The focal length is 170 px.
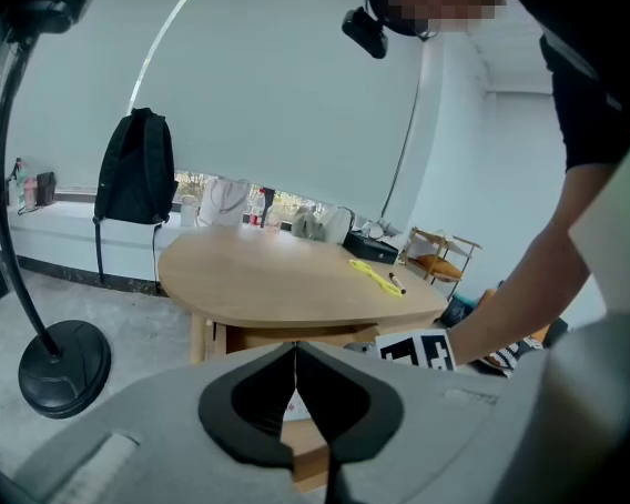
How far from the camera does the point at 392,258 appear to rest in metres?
0.824

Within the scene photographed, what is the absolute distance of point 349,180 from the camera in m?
1.111

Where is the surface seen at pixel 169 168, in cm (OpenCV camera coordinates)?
(-62.0, -37.5, 52.9)

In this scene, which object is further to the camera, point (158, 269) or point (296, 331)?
point (296, 331)

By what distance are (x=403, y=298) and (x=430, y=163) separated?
114.0 centimetres

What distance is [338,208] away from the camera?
0.899m

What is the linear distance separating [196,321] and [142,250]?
0.641m

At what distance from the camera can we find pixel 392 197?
1301mm

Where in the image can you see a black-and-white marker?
(398, 284)

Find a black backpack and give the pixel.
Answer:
(138,167)

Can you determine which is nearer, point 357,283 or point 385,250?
point 357,283

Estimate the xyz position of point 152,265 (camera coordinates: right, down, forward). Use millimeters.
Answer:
(-762, 60, 581)

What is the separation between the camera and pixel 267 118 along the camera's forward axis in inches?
29.31

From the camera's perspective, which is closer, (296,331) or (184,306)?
(184,306)

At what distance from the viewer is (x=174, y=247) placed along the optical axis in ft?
1.051

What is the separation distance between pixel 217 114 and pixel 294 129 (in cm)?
41.8

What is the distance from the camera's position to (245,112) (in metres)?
0.684

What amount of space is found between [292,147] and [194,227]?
0.679 metres

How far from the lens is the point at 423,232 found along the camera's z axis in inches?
45.74
